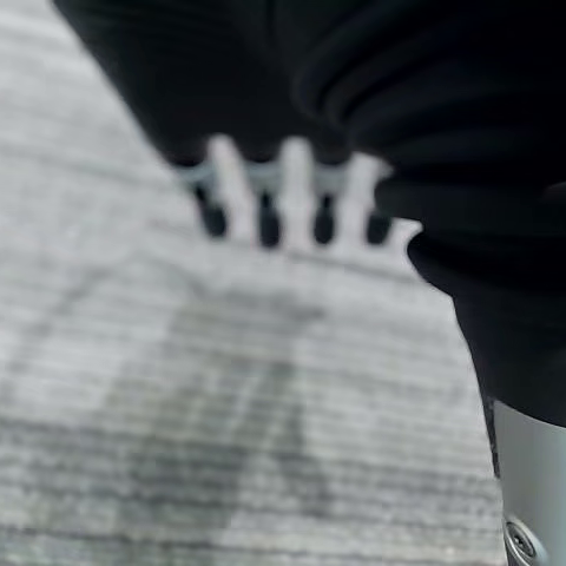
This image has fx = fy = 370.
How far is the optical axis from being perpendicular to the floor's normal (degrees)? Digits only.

61

